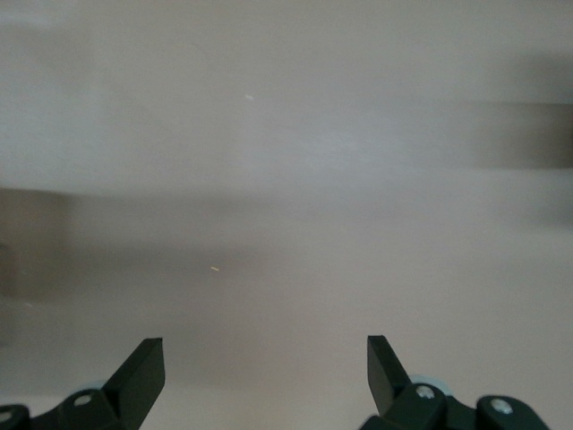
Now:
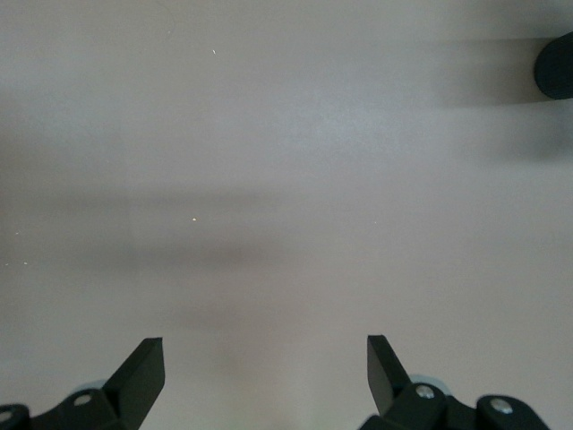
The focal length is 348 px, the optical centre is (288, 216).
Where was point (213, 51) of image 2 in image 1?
[247, 95]
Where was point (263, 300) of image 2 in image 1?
[280, 358]
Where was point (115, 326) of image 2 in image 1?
hidden
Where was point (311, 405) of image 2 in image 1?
out of view
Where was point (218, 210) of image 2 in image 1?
[239, 260]
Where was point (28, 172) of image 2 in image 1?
[39, 207]
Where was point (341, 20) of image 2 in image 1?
[383, 72]
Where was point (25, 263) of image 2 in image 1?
[25, 303]
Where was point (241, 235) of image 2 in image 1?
[262, 287]
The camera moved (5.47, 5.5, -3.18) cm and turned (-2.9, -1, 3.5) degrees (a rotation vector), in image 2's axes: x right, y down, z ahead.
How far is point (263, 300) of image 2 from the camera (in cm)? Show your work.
Match in image 1: (280, 358)
Lens distortion: small
With the camera's turn undone = (280, 358) rotated by (2.9, 1, -3.5) degrees = (294, 338)
Parallax in y = 338 - 300 = 38 px
Pixels from centre = 338 - 216 = 122 px
Depth = (focal length * move down - pixels from centre * move ahead) / parallax = (348 * 5.5 - 122 * (-3.18)) / 38 = (1914 - (-387.96)) / 38 = 2301.96 / 38 = 60.6 cm
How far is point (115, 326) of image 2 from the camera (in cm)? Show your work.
Match in image 1: hidden, so can't triangulate
Depth: about 61.8 cm
